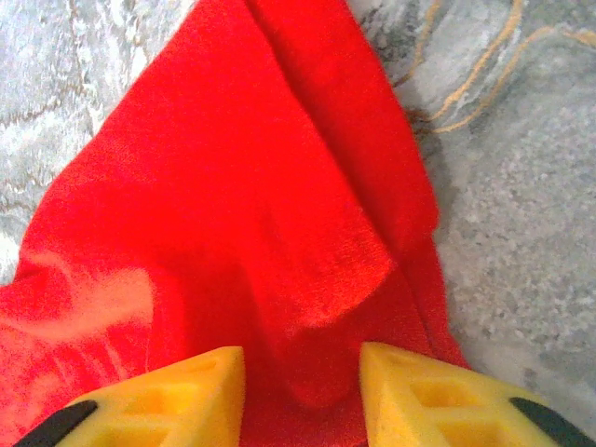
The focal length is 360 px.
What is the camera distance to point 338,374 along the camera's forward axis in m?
0.094

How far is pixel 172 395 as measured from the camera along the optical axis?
0.072m

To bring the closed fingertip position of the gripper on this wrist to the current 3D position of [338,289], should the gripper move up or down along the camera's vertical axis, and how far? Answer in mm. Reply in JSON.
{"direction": "up", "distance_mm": 20}

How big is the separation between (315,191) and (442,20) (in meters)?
0.045

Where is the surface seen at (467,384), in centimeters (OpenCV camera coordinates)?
(3.2, 3.1, 6.9)

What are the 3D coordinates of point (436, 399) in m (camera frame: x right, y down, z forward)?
(0.027, 0.035, 0.072)

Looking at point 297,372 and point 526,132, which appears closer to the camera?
point 526,132

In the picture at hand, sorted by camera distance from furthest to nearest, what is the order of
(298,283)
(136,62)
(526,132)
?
1. (136,62)
2. (298,283)
3. (526,132)

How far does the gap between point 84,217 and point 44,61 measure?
0.238ft

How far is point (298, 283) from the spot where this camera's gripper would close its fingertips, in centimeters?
2.0

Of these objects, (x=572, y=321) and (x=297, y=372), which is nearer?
(x=572, y=321)

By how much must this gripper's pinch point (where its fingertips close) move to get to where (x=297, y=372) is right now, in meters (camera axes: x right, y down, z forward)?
(-0.002, 0.005, 0.005)

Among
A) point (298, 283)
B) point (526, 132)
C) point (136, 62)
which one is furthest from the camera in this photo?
point (136, 62)

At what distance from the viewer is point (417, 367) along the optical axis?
75 millimetres

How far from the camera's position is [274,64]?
8.9cm

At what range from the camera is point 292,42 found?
87 millimetres

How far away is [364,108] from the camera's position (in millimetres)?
84

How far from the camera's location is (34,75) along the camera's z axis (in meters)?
0.152

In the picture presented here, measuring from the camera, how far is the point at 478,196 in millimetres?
76

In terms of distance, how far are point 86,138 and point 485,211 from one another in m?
0.143

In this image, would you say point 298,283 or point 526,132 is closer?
point 526,132

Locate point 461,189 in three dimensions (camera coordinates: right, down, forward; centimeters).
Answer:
(3.5, -0.7, 7.7)

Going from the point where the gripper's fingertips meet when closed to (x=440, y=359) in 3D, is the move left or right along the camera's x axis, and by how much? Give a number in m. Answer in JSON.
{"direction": "right", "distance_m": 0.032}

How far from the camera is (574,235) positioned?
6.9cm

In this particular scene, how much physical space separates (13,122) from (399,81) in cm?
18.1

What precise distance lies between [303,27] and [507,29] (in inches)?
1.70

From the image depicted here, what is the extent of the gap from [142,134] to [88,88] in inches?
1.83
